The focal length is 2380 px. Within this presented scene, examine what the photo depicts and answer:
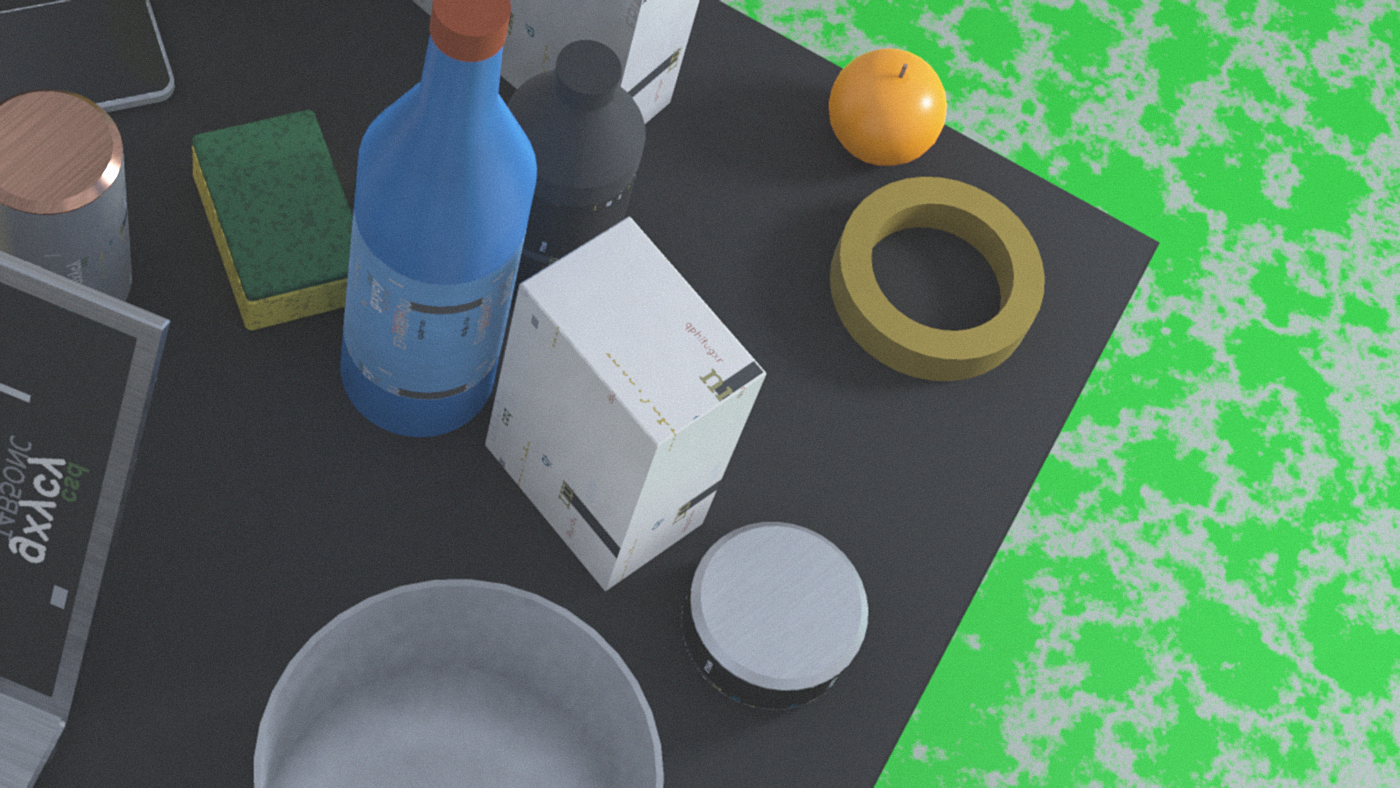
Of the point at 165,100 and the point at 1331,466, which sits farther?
the point at 1331,466

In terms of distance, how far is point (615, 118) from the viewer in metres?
1.10

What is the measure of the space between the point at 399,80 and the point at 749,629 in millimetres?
360

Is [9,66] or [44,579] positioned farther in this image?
[9,66]

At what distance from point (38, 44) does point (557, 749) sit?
0.45m

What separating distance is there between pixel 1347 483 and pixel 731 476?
0.99 m

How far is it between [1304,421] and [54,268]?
1.25 meters

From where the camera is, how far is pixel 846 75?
4.095ft

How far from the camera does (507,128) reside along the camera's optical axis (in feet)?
3.22

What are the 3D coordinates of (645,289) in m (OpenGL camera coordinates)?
(-0.024, 0.045, -1.032)

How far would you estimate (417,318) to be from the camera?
41.53 inches

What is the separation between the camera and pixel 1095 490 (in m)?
1.97

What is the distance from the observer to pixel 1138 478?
197.8 cm

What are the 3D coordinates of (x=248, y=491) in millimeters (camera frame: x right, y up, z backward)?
(-215, -46, -1130)

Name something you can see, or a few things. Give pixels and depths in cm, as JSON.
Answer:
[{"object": "box", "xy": [619, 401], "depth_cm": 100.5}, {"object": "bottle", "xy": [437, 233], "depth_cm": 99.3}]

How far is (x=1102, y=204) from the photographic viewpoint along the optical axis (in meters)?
2.10

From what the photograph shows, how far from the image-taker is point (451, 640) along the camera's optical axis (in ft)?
3.53

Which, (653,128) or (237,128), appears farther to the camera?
(653,128)
